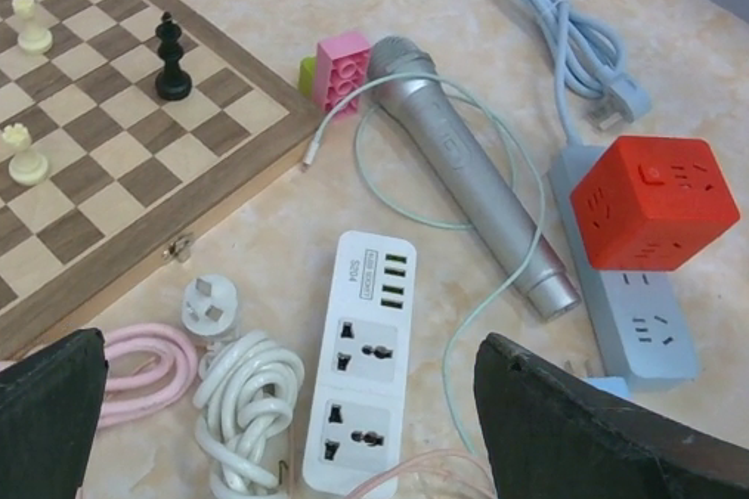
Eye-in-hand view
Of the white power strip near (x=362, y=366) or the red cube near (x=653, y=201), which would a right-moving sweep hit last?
The red cube.
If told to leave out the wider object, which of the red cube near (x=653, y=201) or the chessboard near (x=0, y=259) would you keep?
The red cube.
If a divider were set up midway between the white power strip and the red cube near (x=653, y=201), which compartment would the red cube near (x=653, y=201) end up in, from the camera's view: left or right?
Right.
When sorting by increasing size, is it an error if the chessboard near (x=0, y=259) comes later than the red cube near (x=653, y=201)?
No.
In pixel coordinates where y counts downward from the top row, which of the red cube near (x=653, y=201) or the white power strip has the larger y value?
The white power strip.
